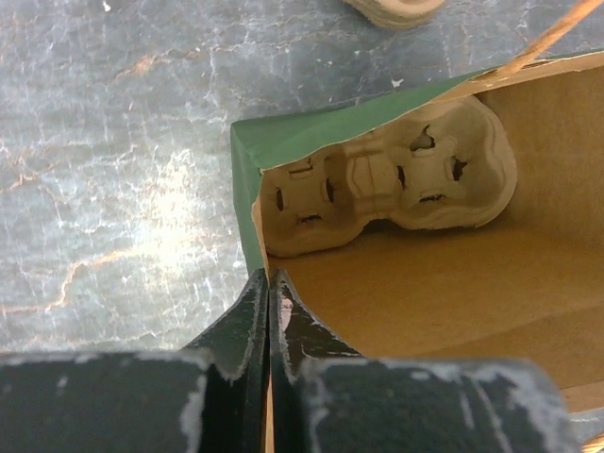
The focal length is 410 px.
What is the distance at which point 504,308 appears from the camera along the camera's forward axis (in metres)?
0.218

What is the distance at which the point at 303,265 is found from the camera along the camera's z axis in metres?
0.321

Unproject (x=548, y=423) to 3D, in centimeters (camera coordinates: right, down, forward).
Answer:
(1.9, 1.5, 3.2)

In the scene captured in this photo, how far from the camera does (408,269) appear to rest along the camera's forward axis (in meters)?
0.281

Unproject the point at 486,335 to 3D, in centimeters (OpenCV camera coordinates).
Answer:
(8.9, 5.3, 20.3)

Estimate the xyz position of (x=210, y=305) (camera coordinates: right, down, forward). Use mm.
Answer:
(-90, 78, 397)

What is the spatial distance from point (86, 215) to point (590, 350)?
0.381 metres

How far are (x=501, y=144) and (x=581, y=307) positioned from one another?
0.131 meters

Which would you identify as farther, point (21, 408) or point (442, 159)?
point (442, 159)

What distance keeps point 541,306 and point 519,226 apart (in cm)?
9.1

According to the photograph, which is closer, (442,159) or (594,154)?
(594,154)

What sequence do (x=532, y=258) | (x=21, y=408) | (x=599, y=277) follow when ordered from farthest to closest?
1. (x=532, y=258)
2. (x=599, y=277)
3. (x=21, y=408)

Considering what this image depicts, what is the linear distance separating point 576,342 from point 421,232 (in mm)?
154

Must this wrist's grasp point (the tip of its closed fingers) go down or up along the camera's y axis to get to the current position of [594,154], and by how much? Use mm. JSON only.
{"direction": "up", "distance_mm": 59}

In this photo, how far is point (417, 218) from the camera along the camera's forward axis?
1.069 ft

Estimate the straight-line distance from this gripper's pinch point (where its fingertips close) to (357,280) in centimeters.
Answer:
14.0

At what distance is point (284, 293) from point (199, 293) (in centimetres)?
29.8

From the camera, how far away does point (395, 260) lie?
0.297 meters

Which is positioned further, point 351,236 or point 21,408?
point 351,236

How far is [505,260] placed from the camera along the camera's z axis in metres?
0.262

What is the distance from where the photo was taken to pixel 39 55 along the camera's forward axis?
342 millimetres

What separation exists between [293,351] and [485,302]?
180 millimetres

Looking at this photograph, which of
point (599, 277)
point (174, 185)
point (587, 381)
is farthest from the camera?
point (174, 185)

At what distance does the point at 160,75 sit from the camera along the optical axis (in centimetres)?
35.8

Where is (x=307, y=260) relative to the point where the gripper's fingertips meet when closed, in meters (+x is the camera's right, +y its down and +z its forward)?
(0.016, 0.008, 0.182)

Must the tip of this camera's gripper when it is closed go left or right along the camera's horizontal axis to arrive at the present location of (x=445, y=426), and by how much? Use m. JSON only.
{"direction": "right", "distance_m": 0.023}

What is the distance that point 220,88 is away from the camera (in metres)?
0.366
